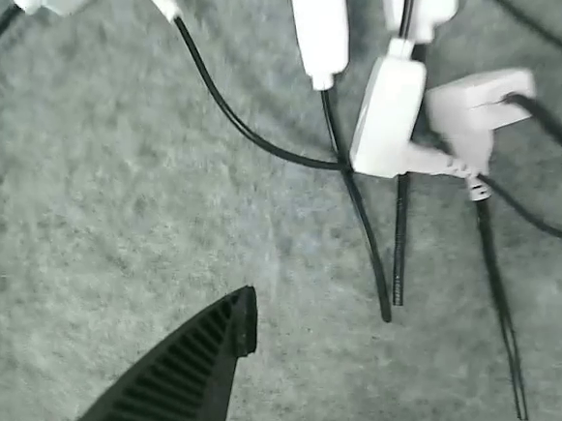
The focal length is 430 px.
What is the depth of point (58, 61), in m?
0.213
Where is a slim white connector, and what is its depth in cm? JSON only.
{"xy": [321, 19], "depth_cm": 18.3}
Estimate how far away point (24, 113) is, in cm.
21.7
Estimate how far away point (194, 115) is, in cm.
22.0
